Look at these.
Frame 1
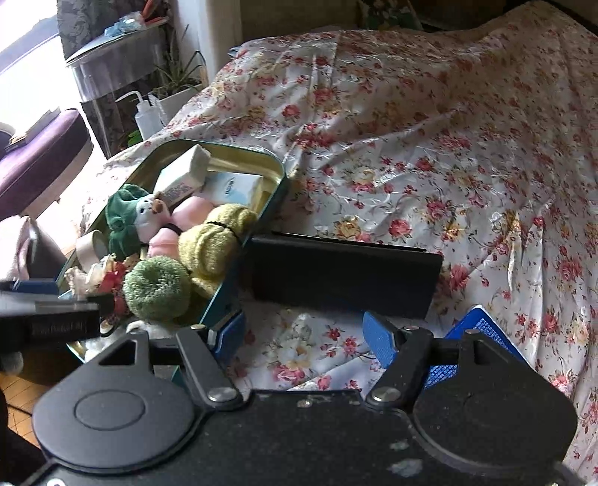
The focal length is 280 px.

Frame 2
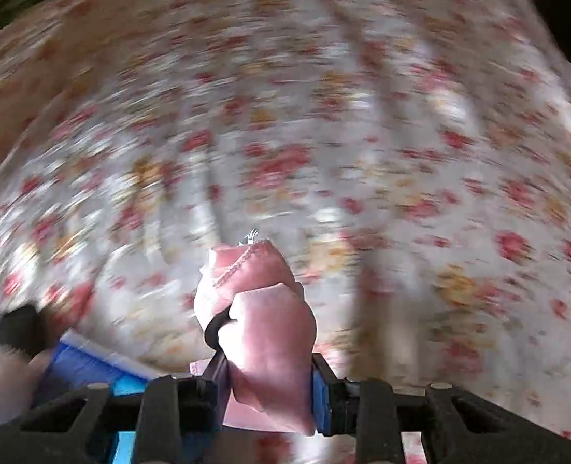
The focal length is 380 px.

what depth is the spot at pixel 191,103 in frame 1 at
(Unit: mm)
about 421 millimeters
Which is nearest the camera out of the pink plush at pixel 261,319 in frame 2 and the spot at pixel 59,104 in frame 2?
the pink plush at pixel 261,319 in frame 2
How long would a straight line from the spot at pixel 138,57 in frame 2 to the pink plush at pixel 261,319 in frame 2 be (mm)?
about 452 millimeters
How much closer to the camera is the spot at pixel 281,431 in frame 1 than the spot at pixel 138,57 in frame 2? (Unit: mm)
395 millimeters
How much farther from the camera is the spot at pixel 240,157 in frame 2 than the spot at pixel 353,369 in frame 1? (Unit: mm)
76 millimeters
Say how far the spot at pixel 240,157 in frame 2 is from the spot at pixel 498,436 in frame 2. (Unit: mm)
about 278 millimeters
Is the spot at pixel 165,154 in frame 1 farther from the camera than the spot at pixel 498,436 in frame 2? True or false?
true
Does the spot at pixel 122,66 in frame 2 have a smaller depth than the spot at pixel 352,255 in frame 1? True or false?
false
